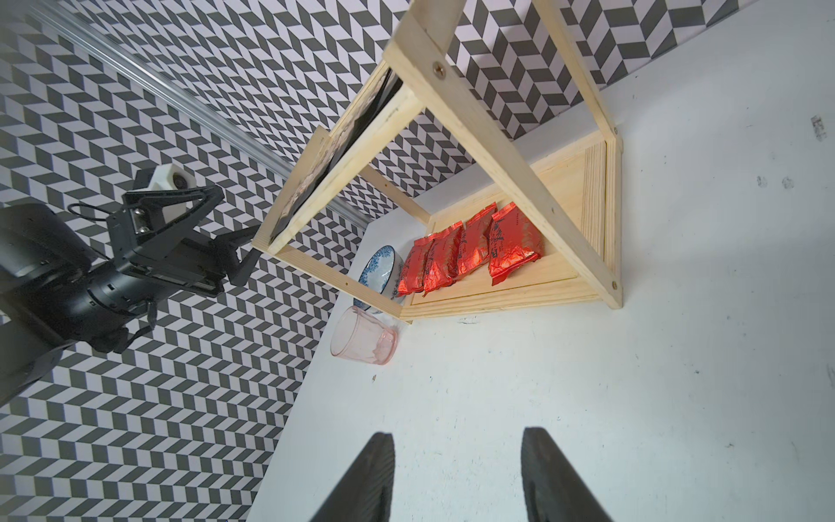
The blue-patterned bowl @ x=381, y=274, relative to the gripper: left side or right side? Left
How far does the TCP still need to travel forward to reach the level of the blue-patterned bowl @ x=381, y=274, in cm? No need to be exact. 39 cm
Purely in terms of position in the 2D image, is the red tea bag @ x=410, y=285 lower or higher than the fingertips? Higher
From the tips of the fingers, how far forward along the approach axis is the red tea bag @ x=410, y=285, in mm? 296 mm
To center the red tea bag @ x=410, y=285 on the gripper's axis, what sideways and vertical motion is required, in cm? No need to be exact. Left by 4 cm, then down by 11 cm
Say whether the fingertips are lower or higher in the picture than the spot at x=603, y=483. Higher
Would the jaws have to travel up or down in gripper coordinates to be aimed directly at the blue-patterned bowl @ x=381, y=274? Down
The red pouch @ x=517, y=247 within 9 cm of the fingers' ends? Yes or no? No
